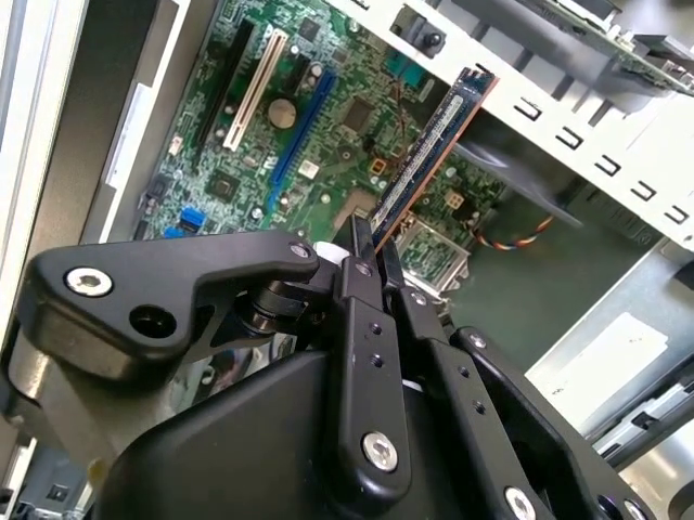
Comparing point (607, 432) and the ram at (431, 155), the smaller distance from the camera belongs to the ram at (431, 155).
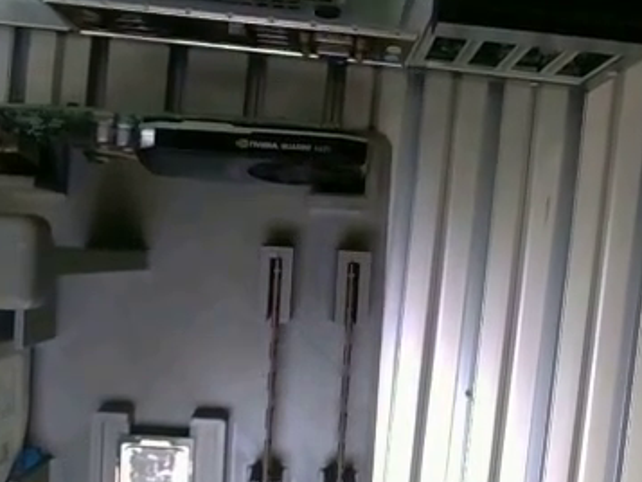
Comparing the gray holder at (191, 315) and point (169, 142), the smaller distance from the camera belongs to point (169, 142).
